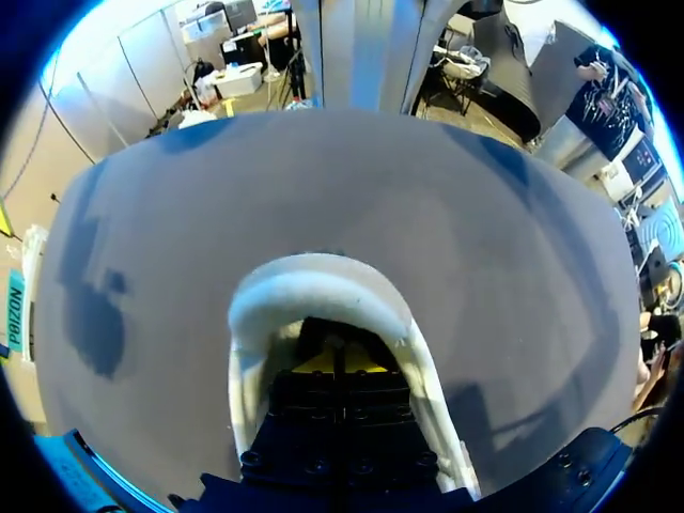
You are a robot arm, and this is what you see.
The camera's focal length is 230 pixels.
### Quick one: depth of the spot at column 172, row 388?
0.136 m

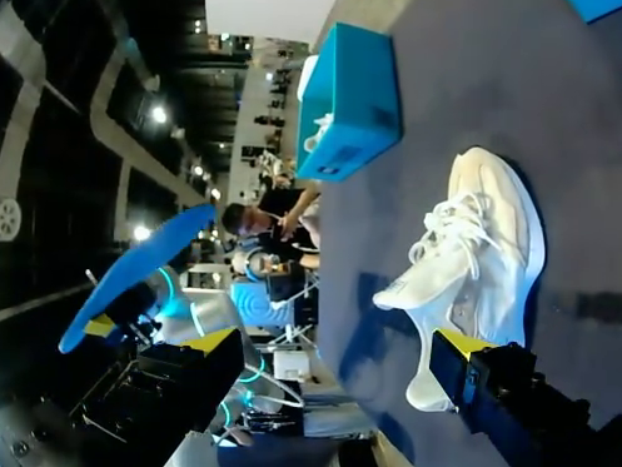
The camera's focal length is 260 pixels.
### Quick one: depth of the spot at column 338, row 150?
0.558 m

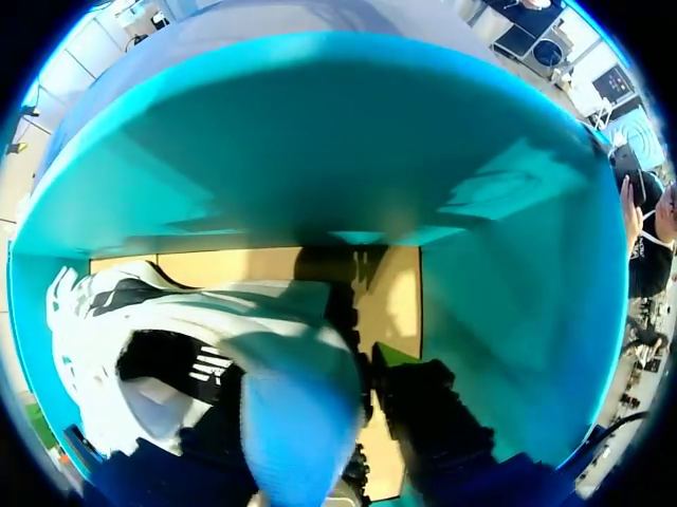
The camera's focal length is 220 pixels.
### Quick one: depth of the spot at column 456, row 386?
0.095 m

